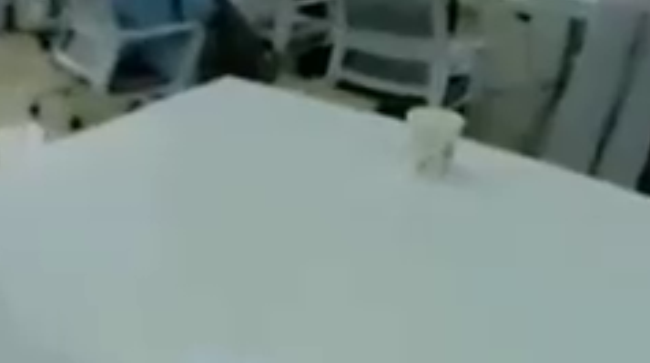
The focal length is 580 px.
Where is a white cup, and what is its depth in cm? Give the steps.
Position in the image: (435, 129)
Endpoints: (435, 107), (435, 176)
Size in the image = 176 - 107 = 69 px
Real size ≈ 8.9 cm
Depth = focal length · real size / size in the image = 580 · 8.9 / 69 = 74.8 cm
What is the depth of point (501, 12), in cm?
222.7
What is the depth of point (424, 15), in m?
1.895
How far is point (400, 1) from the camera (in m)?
1.939
